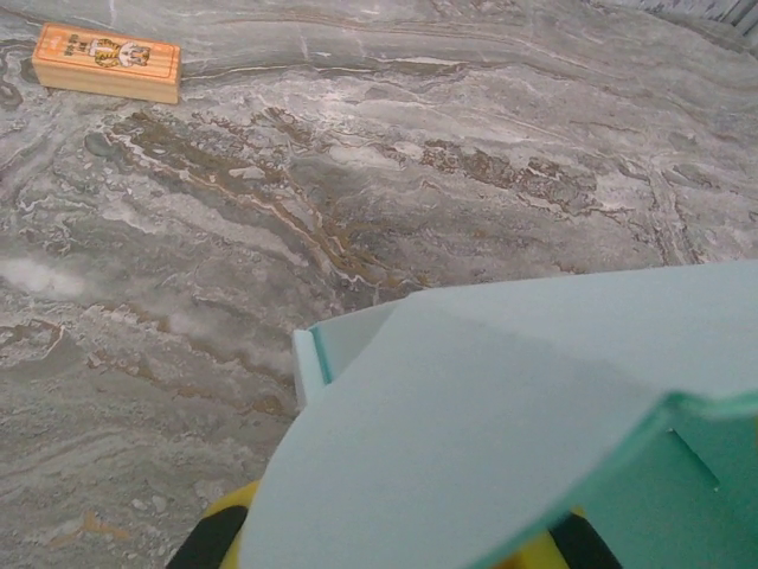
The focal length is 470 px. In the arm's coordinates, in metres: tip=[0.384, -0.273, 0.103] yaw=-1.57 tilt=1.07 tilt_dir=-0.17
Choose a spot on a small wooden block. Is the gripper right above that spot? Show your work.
Small wooden block: at (75, 58)
Going straight down, the gripper lands at: (317, 517)
Gap right in the picture ≈ -0.134 m
Gap up in the picture ≈ 0.182 m
Picture right, in the arm's axes = (cos(yaw), sin(yaw)) = (cos(-1.57), sin(-1.57)) = (0.001, -1.000)
Picture up, in the arm's axes = (-sin(yaw), cos(yaw)) = (1.000, 0.001)
Move = gap right × picture right + gap up × picture up = -0.134 × (0.001, -1.000) + 0.182 × (1.000, 0.001) = (0.182, 0.134) m
Target = tip + move = (0.384, -0.273) + (0.182, 0.134) = (0.566, -0.139) m
Length of the move = √(0.182² + 0.134²) = 0.226 m
Lined up (within 0.02 m)? 0.226 ≥ 0.02, so no
